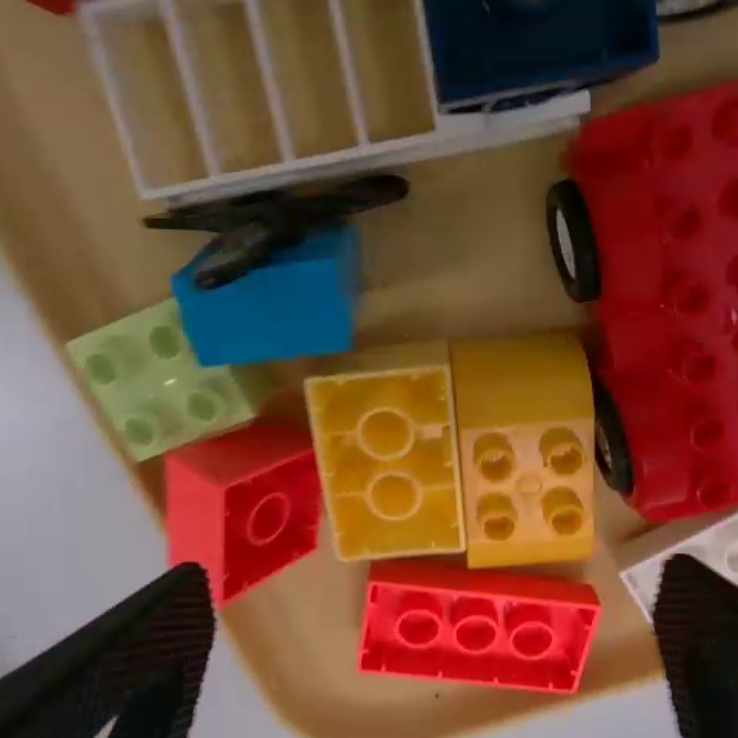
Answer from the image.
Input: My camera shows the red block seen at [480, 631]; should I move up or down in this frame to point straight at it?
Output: down
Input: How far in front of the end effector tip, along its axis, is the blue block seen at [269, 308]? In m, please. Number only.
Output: 0.043
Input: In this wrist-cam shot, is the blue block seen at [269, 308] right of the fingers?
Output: No
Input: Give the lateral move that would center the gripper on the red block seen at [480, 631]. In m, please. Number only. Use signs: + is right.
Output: 0.013
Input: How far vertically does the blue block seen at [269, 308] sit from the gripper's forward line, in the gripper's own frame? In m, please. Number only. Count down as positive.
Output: -0.032
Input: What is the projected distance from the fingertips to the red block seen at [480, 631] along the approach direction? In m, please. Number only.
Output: 0.052
